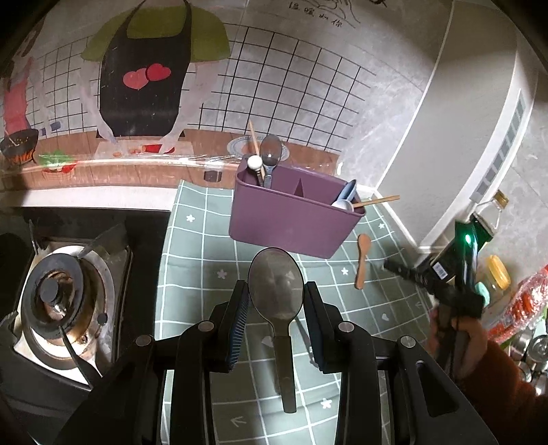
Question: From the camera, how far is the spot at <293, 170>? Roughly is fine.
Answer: 32cm

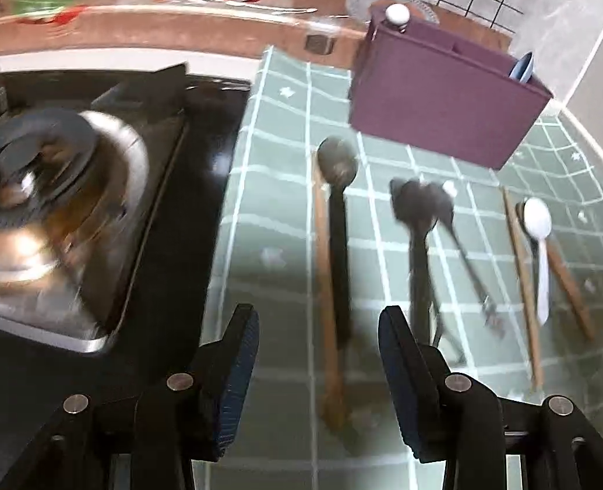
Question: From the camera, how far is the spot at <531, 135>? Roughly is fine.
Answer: 41cm

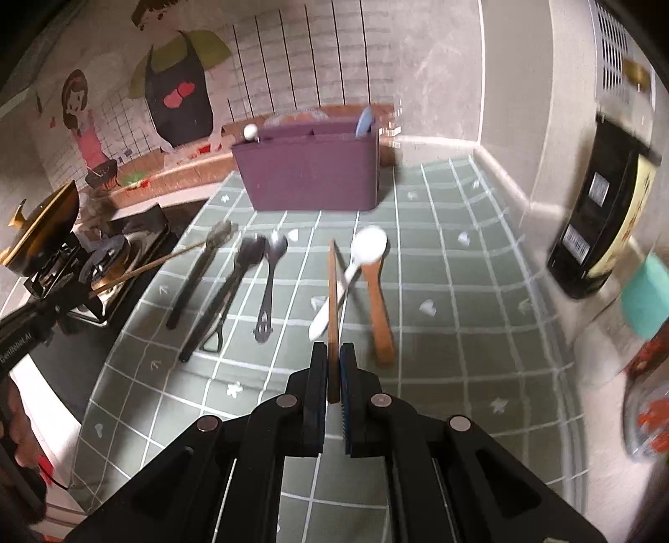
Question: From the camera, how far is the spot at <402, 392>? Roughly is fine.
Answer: 17cm

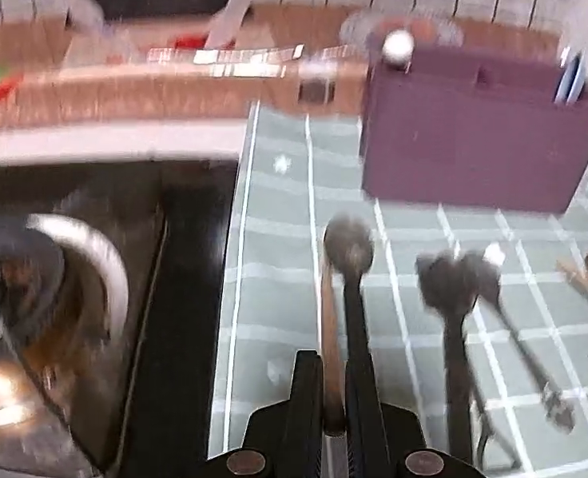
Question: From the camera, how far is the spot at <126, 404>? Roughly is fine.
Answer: 23cm

